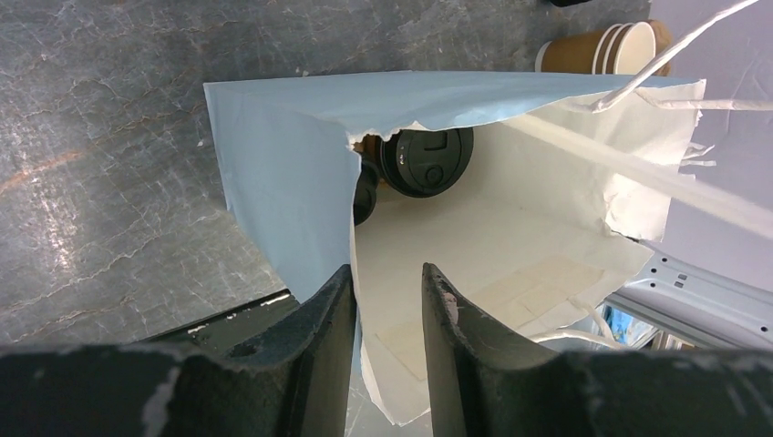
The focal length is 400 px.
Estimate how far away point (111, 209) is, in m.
0.303
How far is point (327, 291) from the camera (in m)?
0.108
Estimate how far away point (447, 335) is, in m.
0.080
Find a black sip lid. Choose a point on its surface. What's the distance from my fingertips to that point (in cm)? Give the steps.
Where the fingertips would meet: at (387, 269), depth ≈ 14.9 cm
Black sip lid: at (422, 157), depth ≈ 31.6 cm
Ahead = object depth - fingertip depth = 31.6 - 14.9 = 16.7 cm
Right of the fingertips ≈ 2.6 cm
Down from the fingertips ≈ -6.9 cm
Straight-line distance = sqrt(ahead^2 + right^2 + down^2) = sqrt(16.7^2 + 2.6^2 + (-6.9)^2) = 18.3 cm
